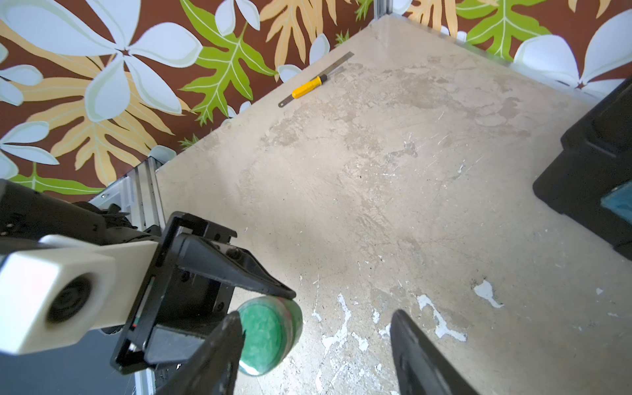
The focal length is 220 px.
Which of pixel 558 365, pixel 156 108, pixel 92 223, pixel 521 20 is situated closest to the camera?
pixel 92 223

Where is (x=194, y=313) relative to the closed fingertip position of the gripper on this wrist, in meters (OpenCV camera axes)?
(-0.093, 0.033, 0.075)

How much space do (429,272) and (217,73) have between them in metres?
0.57

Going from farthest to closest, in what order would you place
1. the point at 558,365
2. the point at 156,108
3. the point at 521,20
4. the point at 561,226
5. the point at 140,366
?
1. the point at 156,108
2. the point at 521,20
3. the point at 561,226
4. the point at 558,365
5. the point at 140,366

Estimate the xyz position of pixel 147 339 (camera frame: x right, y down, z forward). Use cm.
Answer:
(-10.6, 8.4, 14.0)

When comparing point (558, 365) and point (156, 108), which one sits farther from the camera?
point (156, 108)

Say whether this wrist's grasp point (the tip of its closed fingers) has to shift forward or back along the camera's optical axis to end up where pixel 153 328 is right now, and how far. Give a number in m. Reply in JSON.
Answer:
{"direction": "forward", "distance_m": 0.046}

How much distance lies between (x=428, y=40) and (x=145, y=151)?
0.71 metres

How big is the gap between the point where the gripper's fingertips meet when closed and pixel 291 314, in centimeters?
3.4

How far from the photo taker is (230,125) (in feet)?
1.78

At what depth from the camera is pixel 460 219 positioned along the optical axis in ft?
1.04

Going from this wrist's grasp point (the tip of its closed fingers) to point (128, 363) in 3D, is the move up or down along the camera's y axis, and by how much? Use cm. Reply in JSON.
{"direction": "down", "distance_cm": 5.1}

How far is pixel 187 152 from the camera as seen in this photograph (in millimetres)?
537

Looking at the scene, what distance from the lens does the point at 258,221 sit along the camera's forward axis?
402mm

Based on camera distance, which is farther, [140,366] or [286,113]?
[286,113]

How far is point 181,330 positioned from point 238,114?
22.47 inches

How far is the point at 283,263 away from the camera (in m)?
0.35

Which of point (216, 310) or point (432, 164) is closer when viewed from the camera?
point (216, 310)

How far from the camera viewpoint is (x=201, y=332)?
0.464 ft

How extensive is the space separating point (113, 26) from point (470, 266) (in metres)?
0.66

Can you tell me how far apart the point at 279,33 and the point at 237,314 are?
0.61m

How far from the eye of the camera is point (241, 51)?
515 millimetres

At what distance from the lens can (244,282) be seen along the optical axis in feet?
0.48

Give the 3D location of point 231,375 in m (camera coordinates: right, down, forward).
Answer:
(-0.032, 0.065, 0.086)

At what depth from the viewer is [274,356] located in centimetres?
10.8

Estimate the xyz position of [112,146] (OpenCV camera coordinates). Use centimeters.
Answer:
(-45.6, -10.7, 49.9)

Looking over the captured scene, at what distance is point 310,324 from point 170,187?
41.7 cm
